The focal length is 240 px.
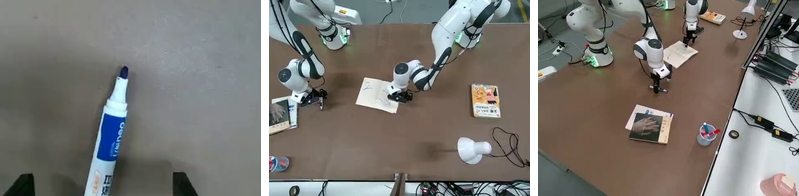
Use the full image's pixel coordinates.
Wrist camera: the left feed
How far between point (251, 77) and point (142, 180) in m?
0.10

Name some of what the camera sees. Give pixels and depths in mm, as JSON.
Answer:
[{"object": "marker", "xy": [104, 146], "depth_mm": 147}]

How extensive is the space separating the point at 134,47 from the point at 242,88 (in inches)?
2.93

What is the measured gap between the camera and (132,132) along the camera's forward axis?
0.16 meters

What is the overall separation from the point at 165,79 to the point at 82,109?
0.186ft

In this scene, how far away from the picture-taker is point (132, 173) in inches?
6.41

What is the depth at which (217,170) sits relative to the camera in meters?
0.17

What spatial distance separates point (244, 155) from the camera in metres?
0.16

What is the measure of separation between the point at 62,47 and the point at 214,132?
0.371 feet

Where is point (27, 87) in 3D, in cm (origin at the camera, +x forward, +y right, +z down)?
(15.3, -6.6, -0.7)

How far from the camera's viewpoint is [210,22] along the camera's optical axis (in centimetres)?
15.3

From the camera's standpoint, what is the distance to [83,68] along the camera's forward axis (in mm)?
153

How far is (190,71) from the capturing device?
0.513ft

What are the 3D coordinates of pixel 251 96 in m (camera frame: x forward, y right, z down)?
(0.160, 0.078, -0.001)

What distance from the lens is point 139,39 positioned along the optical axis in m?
0.15
